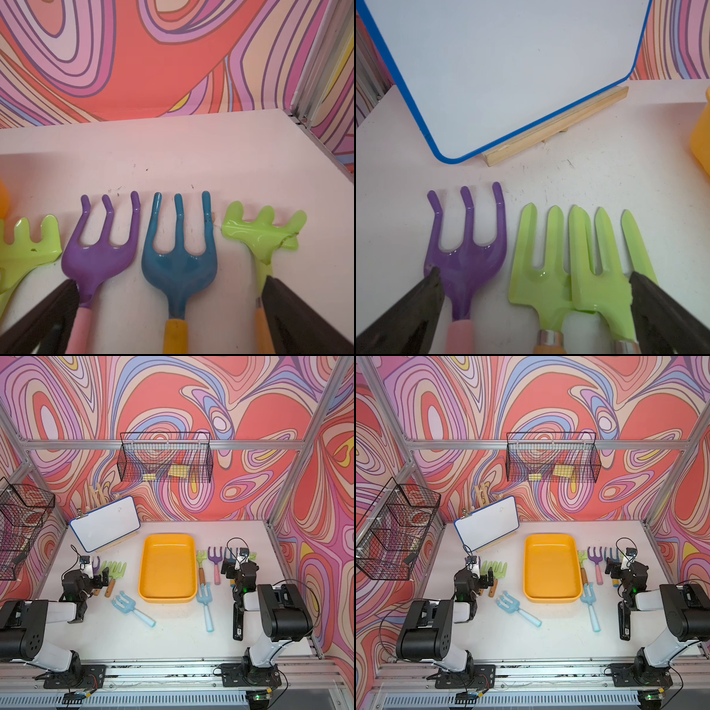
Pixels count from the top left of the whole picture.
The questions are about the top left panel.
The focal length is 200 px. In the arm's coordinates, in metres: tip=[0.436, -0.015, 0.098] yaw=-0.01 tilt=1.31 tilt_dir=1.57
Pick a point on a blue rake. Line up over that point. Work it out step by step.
Blue rake: pixel (178, 267)
Spot straight below the gripper: (177, 333)
Error right in the picture: about 0.002 m
Error up in the picture: about 0.049 m
Picture right, in the arm's axes = (cos(yaw), sin(yaw)) = (cos(-0.01), sin(-0.01)) = (1.000, -0.010)
Picture up, in the arm's axes = (-sin(yaw), cos(yaw)) = (0.010, 1.000)
Move = error right * picture right + error up * picture up = 0.002 * (1.000, -0.010) + 0.049 * (0.010, 1.000) = (0.002, 0.049) m
Target = tip + move = (0.436, -0.015) + (0.002, 0.049) = (0.438, 0.034) m
Distance to move = sqrt(0.002^2 + 0.049^2) = 0.049 m
Lined up before moving (within 0.02 m)? 0.049 >= 0.02, so no
